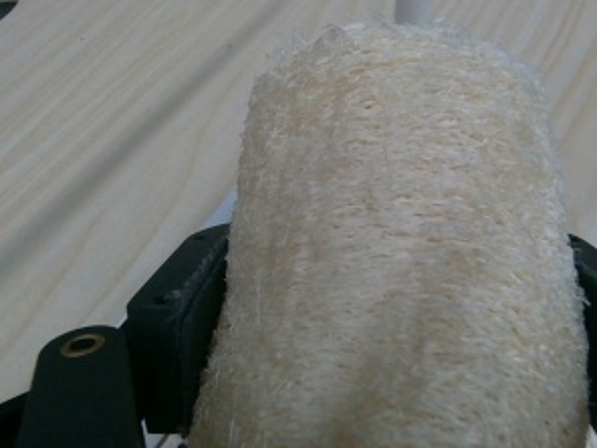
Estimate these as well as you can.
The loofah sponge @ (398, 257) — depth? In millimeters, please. 56
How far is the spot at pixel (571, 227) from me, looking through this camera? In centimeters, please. 14.1
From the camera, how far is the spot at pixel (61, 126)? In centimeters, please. 18.1
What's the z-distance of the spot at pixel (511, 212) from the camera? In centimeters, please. 6.0
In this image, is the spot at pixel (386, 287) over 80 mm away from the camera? Nope
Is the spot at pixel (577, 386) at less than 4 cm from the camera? Nope
